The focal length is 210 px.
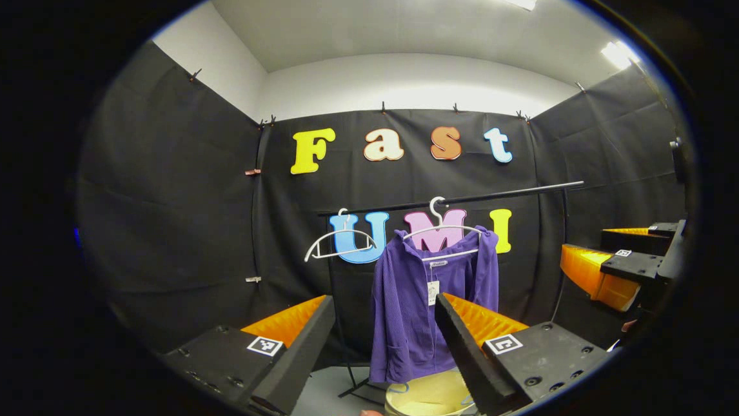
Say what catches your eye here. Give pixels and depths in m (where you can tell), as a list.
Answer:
- empty white hanger (338, 244)
- pale yellow hamper (422, 402)
- purple jacket (422, 302): 0.545 m
- black rail (461, 200)

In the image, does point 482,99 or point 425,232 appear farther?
point 482,99

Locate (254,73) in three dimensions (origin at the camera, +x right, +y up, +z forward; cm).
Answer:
(-126.9, 159.9, 147.4)

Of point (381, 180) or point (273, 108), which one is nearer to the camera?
point (381, 180)

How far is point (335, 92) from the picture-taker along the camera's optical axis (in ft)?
5.324

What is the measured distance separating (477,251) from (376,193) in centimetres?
68.8

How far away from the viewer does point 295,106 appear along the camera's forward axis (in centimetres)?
162.4

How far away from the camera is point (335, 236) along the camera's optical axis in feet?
3.709

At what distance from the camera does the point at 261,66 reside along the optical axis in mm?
1546

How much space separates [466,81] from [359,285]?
212.8cm

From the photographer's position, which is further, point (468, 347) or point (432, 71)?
point (432, 71)

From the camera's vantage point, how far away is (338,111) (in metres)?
1.278

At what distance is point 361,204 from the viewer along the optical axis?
114.7 cm

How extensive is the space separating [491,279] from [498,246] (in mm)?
600

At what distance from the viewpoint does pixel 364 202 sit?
1.147 metres

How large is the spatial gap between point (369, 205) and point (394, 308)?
722mm

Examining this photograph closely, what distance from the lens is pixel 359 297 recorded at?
3.646 ft

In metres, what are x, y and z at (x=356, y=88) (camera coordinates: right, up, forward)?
(-0.135, 1.249, 1.612)
